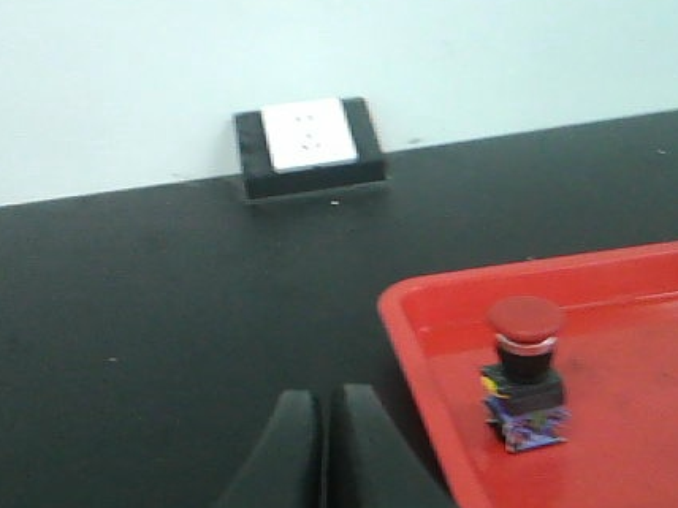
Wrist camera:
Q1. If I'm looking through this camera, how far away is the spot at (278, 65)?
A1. That's 84.6 cm.

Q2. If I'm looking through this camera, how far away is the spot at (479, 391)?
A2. That's 47.7 cm.

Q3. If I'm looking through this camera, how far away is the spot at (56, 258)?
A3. That's 71.9 cm.

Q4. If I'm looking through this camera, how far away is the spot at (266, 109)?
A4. That's 85.0 cm.

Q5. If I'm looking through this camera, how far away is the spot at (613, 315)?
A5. That's 54.4 cm.

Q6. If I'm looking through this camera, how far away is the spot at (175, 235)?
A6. That's 74.6 cm.

